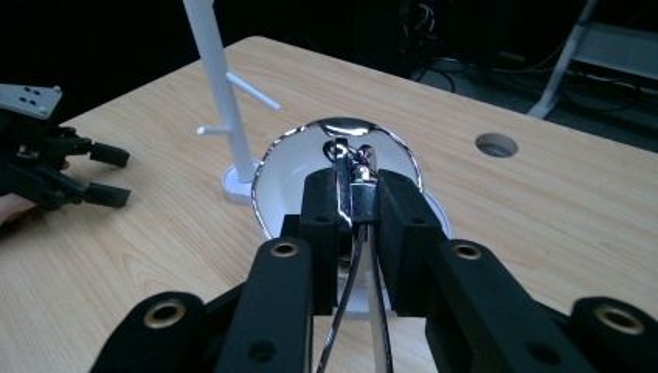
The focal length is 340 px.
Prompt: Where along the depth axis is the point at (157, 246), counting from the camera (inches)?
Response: 13.4 inches

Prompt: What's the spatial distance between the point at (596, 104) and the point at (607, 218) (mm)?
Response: 1592 millimetres

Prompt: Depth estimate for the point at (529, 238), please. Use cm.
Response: 31.6 centimetres

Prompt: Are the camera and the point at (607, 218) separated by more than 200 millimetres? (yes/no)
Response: Yes

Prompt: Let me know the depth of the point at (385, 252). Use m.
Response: 0.087 metres

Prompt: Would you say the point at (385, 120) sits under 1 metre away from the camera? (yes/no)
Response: Yes

